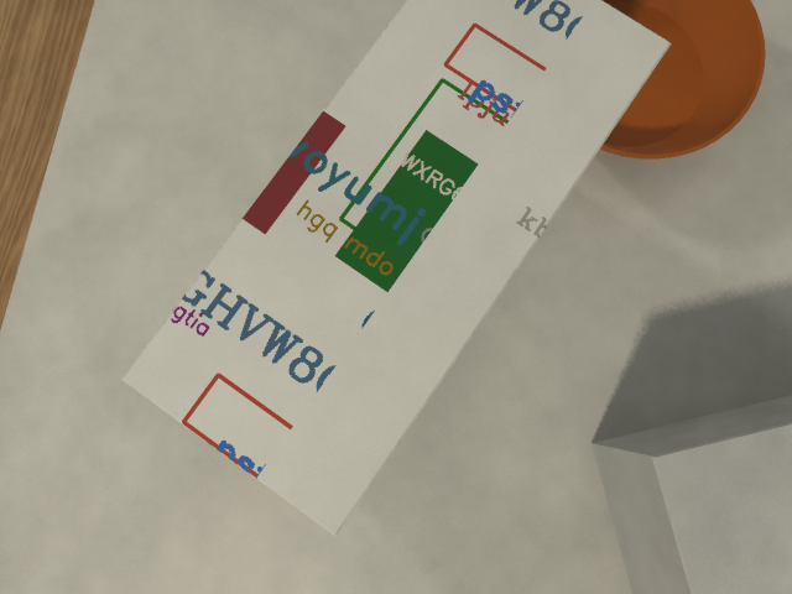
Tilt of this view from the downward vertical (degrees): 9°
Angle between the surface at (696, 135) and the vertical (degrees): 28°
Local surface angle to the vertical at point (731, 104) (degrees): 27°
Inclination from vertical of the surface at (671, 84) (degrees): 90°
